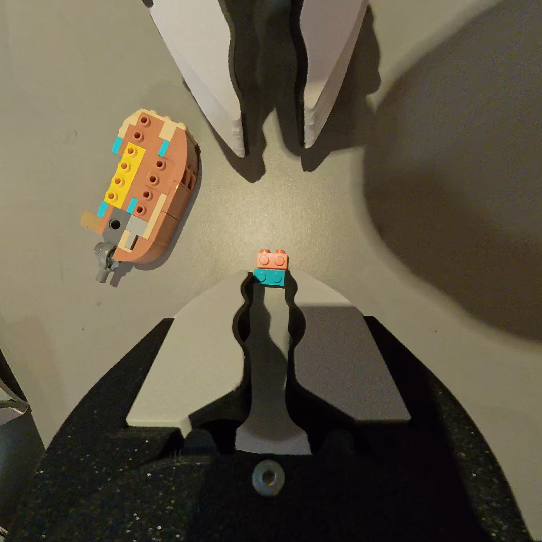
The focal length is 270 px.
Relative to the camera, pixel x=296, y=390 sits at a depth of 6.8 centimetres.
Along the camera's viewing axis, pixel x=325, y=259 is 14.9 centimetres out.
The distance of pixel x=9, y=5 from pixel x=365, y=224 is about 23.9 centimetres.
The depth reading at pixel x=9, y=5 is 17.0 centimetres.
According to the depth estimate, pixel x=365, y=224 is 14.8 centimetres from the camera.
